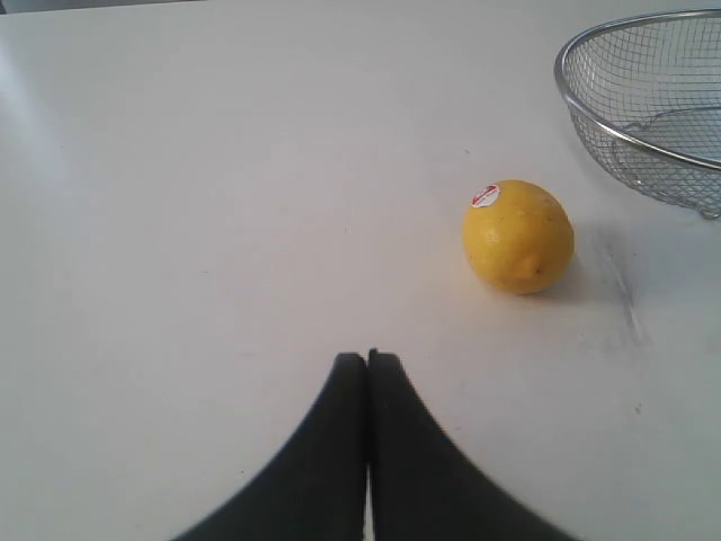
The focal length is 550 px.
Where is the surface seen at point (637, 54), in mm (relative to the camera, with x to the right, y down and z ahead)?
(207, -142, 418)

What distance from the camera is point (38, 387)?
10.20 inches

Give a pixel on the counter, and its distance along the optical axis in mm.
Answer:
[169,169], 393 mm

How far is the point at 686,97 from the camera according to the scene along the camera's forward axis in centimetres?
43.0

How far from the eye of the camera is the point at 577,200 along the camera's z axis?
0.359m

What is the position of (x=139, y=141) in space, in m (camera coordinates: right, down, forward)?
(-0.166, -0.078, 0.421)

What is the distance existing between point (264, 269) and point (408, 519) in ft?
0.854

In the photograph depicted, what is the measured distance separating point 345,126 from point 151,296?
205 millimetres

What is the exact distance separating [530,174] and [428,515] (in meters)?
0.345

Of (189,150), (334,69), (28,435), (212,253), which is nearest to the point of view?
(28,435)

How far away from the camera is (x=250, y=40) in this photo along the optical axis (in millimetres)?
556

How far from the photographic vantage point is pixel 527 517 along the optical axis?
0.211 feet

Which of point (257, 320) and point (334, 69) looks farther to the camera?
point (334, 69)

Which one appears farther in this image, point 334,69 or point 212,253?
point 334,69

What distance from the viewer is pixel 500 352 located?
271 mm

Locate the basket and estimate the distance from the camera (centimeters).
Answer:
[586, 114], 31.4 centimeters

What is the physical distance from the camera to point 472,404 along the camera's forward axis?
0.250m

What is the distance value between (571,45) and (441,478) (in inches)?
14.18

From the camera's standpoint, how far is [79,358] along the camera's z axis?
0.271 meters
